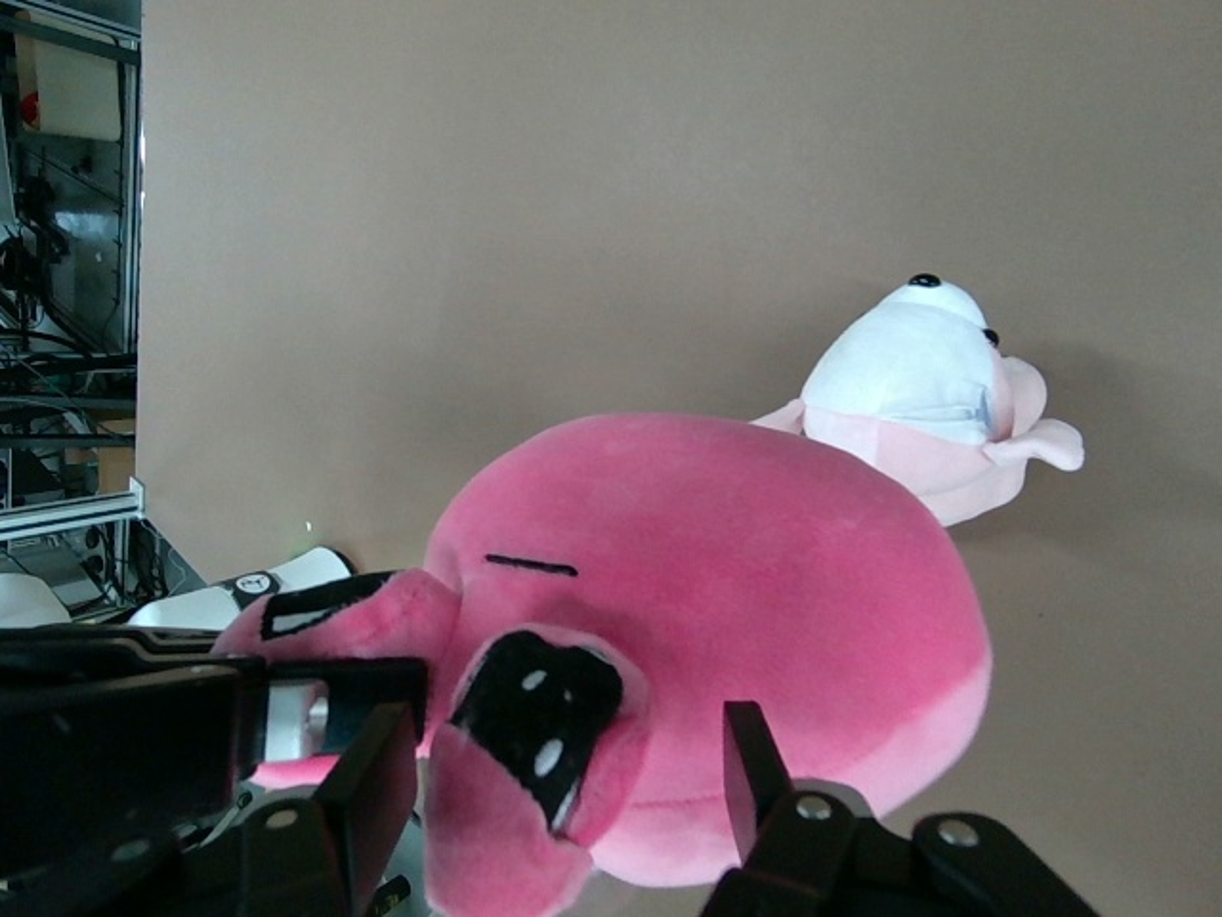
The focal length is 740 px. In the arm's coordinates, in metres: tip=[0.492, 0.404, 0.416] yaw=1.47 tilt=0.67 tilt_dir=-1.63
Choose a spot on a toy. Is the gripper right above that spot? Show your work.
Toy: pixel (638, 572)
Spot straight below the gripper: (566, 730)
Error right in the picture: about -0.011 m (measured in the arm's xy plane; from this camera angle, the point appears right of the landing spot)
Error up in the picture: about 0.025 m
Picture right, in the arm's axes = (cos(yaw), sin(yaw)) = (cos(1.47), sin(1.47)) = (0.101, 0.995)
Picture up, in the arm's axes = (-sin(yaw), cos(yaw)) = (-0.995, 0.101)
Move = error right * picture right + error up * picture up = -0.011 * (0.101, 0.995) + 0.025 * (-0.995, 0.101) = (-0.026, -0.008) m
New position = tip + move = (0.492, 0.404) + (-0.026, -0.008) = (0.466, 0.396) m
Length of the move = sqrt((-0.026)^2 + (-0.008)^2) = 0.027 m
Lined up (within 0.02 m)? 0.027 >= 0.02, so no
